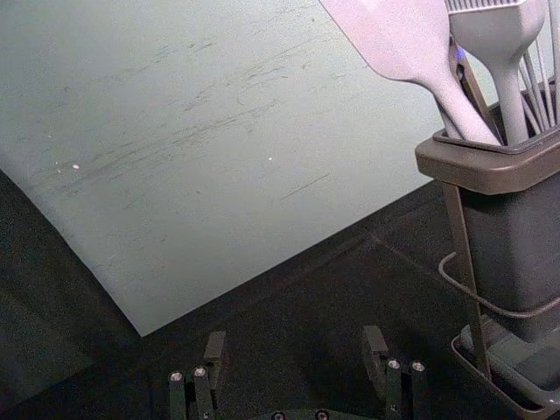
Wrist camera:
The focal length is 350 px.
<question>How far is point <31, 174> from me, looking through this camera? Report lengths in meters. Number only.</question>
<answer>0.569</answer>
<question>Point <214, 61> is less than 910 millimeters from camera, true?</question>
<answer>Yes</answer>
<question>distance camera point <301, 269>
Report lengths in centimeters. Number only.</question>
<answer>44.0</answer>
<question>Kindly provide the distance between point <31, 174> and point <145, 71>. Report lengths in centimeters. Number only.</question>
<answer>25.7</answer>
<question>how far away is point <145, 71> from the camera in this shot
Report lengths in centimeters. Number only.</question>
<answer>57.7</answer>
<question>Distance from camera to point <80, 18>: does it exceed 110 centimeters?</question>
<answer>No</answer>
